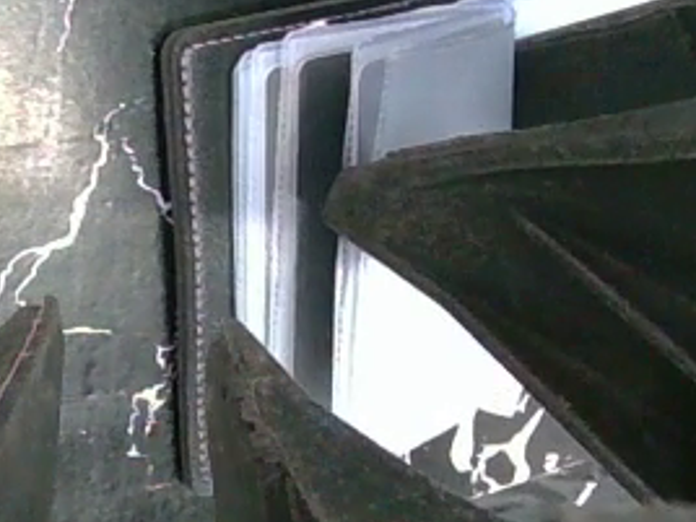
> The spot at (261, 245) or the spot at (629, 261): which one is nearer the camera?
The spot at (629, 261).
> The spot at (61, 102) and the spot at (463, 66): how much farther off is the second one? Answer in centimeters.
4.5 centimeters.
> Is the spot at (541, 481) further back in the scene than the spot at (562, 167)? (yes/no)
Yes.
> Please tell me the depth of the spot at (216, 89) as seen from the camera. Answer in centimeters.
18.8 centimeters.
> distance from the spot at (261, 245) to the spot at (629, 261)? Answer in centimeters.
7.2 centimeters.
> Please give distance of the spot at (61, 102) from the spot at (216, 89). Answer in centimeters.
3.0 centimeters.
